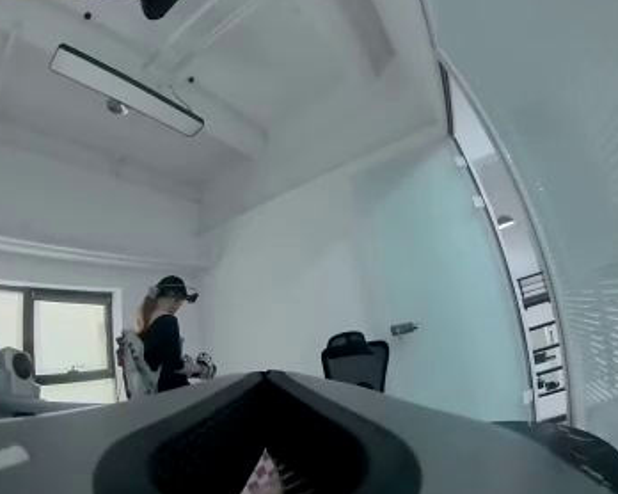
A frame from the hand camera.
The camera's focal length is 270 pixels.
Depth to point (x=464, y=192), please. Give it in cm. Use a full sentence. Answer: The distance from the camera to point (x=464, y=192) is 197.6 cm.
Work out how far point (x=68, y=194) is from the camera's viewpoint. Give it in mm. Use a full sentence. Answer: Relative to the camera, point (x=68, y=194) sits at a depth of 1998 mm.
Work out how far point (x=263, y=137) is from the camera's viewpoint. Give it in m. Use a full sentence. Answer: From where the picture was taken, point (x=263, y=137) is about 3.138 m away.
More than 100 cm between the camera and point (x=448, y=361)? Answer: yes
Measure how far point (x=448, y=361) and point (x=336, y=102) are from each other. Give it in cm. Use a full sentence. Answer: The distance from point (x=448, y=361) to point (x=336, y=102) is 267.7 cm.
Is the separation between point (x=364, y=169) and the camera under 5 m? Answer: yes
